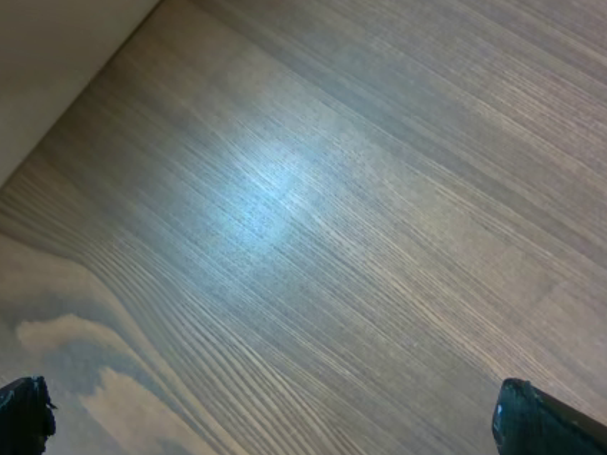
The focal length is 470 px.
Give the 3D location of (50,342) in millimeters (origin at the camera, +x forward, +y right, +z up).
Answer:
(444, -252, -115)

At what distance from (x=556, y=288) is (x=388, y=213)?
0.157 meters

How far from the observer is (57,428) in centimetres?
43.1

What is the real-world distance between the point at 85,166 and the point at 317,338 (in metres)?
0.293

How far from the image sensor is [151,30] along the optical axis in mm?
486

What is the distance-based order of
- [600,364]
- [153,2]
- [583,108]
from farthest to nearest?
[153,2], [583,108], [600,364]

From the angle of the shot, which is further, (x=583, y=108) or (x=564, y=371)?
(x=583, y=108)

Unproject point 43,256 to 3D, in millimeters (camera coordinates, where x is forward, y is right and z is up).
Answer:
(458, -267, -30)

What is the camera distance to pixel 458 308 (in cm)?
42.0

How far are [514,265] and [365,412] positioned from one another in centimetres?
18.6

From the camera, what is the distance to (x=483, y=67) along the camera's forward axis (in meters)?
0.452

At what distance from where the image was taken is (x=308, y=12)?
475mm

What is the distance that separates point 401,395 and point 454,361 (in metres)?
0.055

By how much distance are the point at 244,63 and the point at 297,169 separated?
0.410 ft

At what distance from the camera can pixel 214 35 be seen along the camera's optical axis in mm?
479

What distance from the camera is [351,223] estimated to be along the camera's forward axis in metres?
0.438

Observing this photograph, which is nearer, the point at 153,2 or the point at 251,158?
the point at 251,158

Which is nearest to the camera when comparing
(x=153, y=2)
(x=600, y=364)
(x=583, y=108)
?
(x=600, y=364)

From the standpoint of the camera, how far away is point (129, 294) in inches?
17.52

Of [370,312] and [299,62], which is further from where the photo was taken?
[299,62]

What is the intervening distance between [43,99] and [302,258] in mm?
302

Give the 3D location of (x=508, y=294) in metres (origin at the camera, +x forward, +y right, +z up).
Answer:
(0.418, 0.180, -0.059)

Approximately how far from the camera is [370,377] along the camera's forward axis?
0.416m
